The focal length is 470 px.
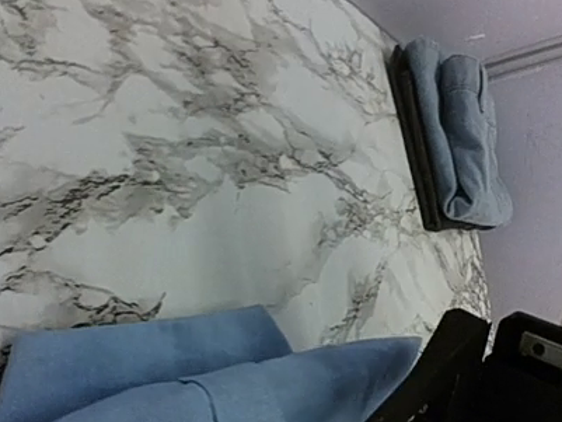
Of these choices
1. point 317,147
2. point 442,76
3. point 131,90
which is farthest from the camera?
point 442,76

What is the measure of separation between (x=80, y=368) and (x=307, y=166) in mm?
209

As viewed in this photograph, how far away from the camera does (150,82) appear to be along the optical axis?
217 millimetres

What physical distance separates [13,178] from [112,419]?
0.09 m

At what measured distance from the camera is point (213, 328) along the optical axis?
197 millimetres

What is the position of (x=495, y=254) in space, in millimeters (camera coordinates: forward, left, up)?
(711, -348, -66)

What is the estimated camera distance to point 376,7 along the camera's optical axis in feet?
1.71

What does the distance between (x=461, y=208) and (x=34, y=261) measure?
1.369ft

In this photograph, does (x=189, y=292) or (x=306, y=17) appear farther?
(x=306, y=17)

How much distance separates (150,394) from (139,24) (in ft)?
0.57

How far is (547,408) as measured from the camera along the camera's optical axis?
16.8cm

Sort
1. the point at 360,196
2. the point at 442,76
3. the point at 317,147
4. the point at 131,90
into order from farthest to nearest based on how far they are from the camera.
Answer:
the point at 442,76 > the point at 360,196 > the point at 317,147 > the point at 131,90

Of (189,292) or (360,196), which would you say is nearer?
(189,292)

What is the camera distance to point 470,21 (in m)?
0.58

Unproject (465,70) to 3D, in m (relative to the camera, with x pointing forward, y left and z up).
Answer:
(0.482, -0.202, 0.158)

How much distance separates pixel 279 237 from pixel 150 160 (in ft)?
0.31

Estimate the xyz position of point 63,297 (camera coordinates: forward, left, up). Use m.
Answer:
(0.157, 0.079, -0.030)

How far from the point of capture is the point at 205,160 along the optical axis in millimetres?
235

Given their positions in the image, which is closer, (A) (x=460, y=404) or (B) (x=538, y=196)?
(A) (x=460, y=404)

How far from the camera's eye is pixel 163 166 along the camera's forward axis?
212mm

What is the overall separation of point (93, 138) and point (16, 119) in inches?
1.39

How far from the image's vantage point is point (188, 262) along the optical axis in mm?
210

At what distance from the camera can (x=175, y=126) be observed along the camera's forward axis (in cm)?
22.4
